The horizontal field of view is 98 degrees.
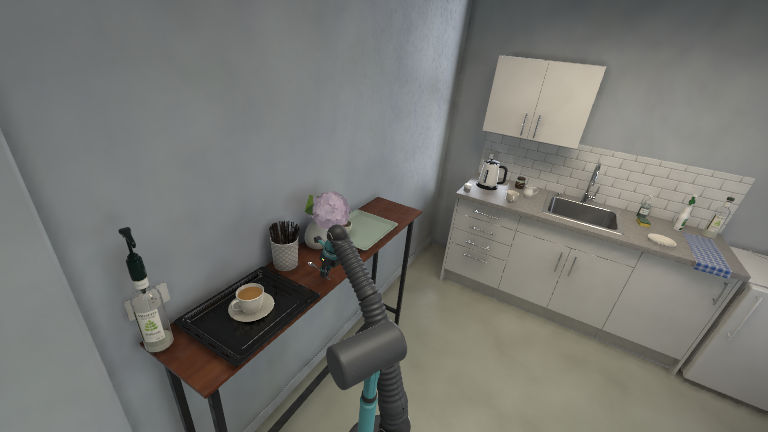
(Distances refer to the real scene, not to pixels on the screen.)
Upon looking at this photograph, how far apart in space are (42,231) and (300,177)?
2.948 ft

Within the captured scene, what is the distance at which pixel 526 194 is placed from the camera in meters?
2.683

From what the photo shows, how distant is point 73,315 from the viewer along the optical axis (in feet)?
2.788

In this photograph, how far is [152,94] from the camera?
909mm

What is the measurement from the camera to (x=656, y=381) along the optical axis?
234.5 centimetres

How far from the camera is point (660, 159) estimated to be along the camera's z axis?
2.453 metres

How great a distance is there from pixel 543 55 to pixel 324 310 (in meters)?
2.473

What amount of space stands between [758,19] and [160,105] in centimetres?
314.1

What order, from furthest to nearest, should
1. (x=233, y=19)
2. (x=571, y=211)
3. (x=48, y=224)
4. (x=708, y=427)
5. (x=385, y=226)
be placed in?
(x=571, y=211) > (x=708, y=427) > (x=385, y=226) > (x=233, y=19) > (x=48, y=224)

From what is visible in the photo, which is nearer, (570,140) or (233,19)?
(233,19)

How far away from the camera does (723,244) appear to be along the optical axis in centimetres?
228.8

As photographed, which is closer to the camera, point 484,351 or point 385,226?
point 385,226

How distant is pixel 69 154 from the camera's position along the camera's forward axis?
796 millimetres

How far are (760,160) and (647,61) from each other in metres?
0.962

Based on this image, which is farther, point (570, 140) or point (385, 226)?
point (570, 140)

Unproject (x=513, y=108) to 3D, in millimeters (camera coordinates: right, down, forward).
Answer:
(981, -814, 2546)

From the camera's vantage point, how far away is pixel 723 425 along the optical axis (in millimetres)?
2096

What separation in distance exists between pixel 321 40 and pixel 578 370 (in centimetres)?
262.8

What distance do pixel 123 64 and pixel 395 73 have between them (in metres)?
1.437

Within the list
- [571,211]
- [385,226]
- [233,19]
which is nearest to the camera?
[233,19]

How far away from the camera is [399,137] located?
2.293 metres

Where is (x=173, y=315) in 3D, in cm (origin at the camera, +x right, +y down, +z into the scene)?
(-73.6, 34.8, 117.5)

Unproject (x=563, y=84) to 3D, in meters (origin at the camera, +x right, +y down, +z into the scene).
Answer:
(1.246, -0.913, 2.332)
